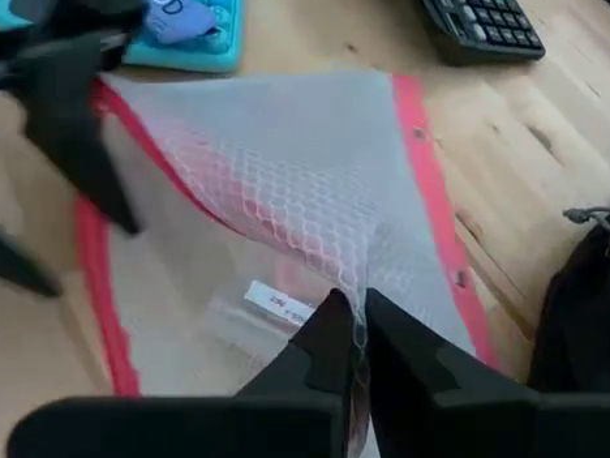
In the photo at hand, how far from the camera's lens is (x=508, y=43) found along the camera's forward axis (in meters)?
0.358

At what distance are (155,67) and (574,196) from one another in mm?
332

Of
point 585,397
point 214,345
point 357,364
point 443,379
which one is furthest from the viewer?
point 214,345

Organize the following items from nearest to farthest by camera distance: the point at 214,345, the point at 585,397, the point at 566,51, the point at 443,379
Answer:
the point at 585,397 → the point at 443,379 → the point at 214,345 → the point at 566,51

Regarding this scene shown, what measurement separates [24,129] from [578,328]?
0.922 ft

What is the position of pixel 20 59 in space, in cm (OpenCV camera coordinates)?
(-11.4, -6.8, 16.9)

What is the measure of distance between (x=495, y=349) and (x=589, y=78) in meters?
0.295

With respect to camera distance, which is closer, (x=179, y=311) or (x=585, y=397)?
(x=585, y=397)

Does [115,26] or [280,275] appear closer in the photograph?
[115,26]

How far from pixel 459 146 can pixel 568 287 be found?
0.132m

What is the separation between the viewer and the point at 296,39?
341 millimetres

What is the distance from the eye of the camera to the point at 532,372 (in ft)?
0.804

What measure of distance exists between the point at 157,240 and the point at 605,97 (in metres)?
0.413

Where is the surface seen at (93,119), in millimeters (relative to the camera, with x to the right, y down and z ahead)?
(-89, -46, 178)

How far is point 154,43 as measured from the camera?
0.283m

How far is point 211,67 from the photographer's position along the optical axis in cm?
29.7

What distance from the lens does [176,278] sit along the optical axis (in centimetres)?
24.3

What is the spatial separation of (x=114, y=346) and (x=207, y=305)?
2.05 inches

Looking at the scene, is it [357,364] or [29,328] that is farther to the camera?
[29,328]

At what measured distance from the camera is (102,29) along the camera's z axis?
0.622ft

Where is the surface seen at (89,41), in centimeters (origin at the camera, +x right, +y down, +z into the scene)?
(-8.9, -7.8, 17.4)

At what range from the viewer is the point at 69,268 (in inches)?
9.21

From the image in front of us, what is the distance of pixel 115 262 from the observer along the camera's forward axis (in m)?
0.240
